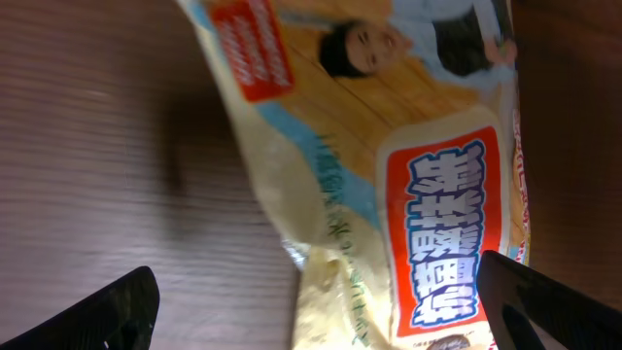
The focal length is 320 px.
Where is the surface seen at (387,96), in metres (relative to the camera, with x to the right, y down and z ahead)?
(0.029, -0.028, 0.114)

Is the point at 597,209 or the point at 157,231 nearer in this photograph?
the point at 157,231

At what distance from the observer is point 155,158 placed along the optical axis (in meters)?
0.128

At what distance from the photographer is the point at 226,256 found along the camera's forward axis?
5.55 inches

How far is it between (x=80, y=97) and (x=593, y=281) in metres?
0.287

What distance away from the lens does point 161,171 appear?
13.0cm

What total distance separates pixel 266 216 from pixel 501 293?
0.092 meters

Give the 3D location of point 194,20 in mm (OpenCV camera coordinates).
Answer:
(-44, -59, 120)

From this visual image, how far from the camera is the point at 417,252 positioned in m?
0.122

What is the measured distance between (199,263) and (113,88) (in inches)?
3.14

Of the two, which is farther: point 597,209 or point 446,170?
point 597,209

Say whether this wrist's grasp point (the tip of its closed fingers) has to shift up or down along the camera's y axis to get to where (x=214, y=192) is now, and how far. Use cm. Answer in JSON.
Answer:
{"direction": "up", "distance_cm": 2.7}

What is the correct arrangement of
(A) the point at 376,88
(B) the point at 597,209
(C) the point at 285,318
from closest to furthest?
(A) the point at 376,88, (C) the point at 285,318, (B) the point at 597,209

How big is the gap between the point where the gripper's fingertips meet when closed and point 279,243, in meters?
0.052

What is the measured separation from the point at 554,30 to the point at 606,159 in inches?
3.24

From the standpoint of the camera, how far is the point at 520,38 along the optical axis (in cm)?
15.6

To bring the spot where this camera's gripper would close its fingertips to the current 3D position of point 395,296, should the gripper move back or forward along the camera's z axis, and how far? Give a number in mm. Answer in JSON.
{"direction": "forward", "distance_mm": 30}

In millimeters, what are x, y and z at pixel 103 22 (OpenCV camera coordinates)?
(-77, -57, 117)

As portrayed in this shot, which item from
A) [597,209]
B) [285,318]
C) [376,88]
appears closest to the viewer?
[376,88]

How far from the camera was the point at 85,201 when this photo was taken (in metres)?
0.125

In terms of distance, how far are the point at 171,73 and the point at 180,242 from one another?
70 mm

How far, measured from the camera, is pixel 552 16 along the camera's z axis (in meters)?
0.158

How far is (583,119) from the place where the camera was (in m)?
0.172

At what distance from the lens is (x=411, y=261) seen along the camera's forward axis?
0.123m

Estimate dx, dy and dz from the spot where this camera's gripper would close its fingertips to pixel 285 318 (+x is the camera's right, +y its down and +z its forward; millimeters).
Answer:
(-11, 35, 57)

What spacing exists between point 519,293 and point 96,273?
0.150 metres
